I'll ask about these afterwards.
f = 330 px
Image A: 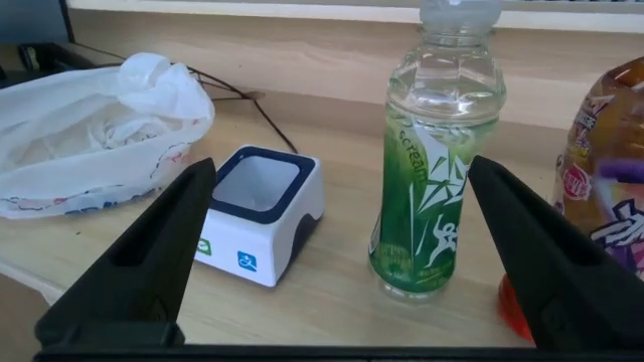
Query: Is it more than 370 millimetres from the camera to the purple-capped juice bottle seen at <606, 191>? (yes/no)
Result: no
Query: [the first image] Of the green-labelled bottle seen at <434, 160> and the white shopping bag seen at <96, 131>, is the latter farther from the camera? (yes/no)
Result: yes
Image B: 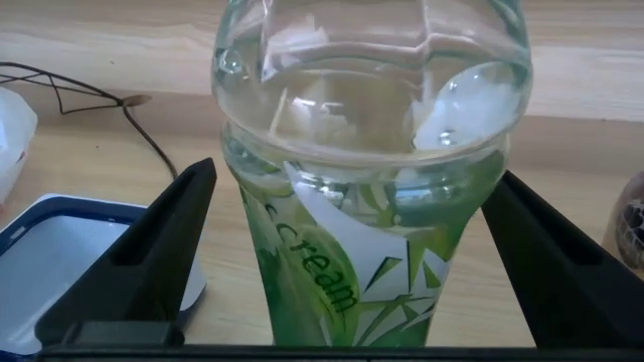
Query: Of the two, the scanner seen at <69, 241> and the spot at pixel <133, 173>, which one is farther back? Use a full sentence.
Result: Of the scanner seen at <69, 241> and the spot at pixel <133, 173>, the one sitting further away is the spot at pixel <133, 173>.
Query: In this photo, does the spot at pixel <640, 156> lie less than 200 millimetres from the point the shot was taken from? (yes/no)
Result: no
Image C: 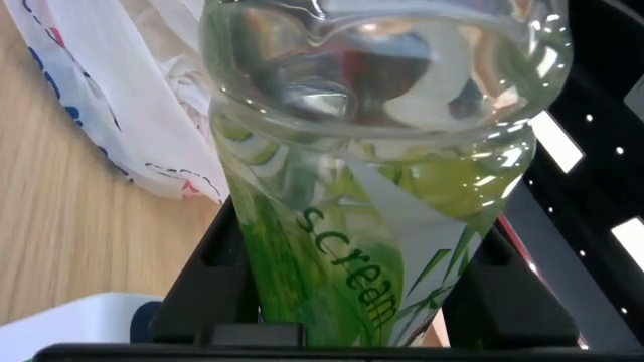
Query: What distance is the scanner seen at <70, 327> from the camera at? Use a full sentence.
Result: The camera depth at the scanner seen at <70, 327> is 109 millimetres.
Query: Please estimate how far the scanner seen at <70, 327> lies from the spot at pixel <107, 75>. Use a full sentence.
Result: In the real scene, the scanner seen at <70, 327> and the spot at pixel <107, 75> are separated by 157 millimetres, point to point.
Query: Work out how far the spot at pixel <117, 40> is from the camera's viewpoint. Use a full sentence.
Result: From the lens, the spot at pixel <117, 40> is about 204 millimetres away.
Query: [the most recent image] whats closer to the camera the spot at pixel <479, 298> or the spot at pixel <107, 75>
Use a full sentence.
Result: In the comparison between the spot at pixel <479, 298> and the spot at pixel <107, 75>, the closer to the camera is the spot at pixel <479, 298>.
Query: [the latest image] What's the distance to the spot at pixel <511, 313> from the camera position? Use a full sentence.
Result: Measured from the camera, the spot at pixel <511, 313> is 65 millimetres away.
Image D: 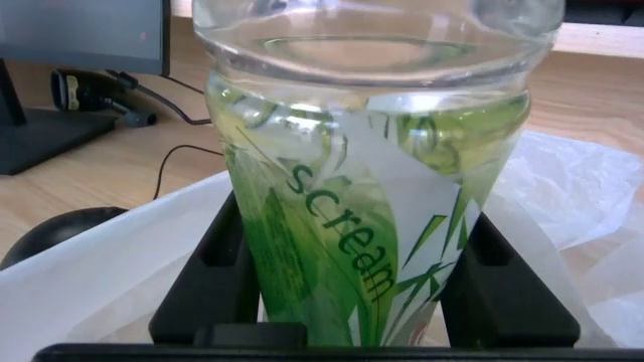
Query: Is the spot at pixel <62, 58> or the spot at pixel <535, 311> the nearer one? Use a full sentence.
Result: Between the spot at pixel <62, 58> and the spot at pixel <535, 311>, the one closer to the camera is the spot at pixel <535, 311>.
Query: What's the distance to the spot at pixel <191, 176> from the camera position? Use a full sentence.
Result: The photo places the spot at pixel <191, 176> at a depth of 344 millimetres.
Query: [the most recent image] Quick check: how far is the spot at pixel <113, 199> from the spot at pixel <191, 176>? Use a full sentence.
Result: The straight-line distance between the spot at pixel <113, 199> and the spot at pixel <191, 176> is 75 millimetres.
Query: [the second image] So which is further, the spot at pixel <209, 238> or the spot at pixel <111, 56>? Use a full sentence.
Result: Of the spot at pixel <209, 238> and the spot at pixel <111, 56>, the one with the larger depth is the spot at pixel <111, 56>.
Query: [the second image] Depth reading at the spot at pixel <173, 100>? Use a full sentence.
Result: The spot at pixel <173, 100> lies at roughly 485 millimetres from the camera.
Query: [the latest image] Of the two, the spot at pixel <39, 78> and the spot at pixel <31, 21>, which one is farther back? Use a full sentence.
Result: Between the spot at pixel <39, 78> and the spot at pixel <31, 21>, the object deeper in the scene is the spot at pixel <39, 78>.
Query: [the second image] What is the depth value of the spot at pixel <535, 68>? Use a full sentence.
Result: The distance between the lens and the spot at pixel <535, 68> is 374 millimetres.
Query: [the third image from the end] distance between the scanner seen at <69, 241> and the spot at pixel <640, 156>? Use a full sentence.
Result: The 3D distance between the scanner seen at <69, 241> and the spot at pixel <640, 156> comes to 483 millimetres.
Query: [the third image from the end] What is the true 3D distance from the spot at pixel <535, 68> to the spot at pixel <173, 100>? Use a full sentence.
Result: A string stretched from the spot at pixel <535, 68> to the spot at pixel <173, 100> would measure 478 millimetres.
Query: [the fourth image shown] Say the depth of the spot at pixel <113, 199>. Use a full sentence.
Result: The spot at pixel <113, 199> appears at a camera distance of 295 millimetres.
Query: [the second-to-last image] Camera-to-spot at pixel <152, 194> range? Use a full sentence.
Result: Seen from the camera, the spot at pixel <152, 194> lies at a depth of 251 millimetres.
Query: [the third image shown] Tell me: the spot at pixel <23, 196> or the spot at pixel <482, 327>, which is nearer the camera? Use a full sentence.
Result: Of the spot at pixel <23, 196> and the spot at pixel <482, 327>, nearest the camera position is the spot at pixel <482, 327>.
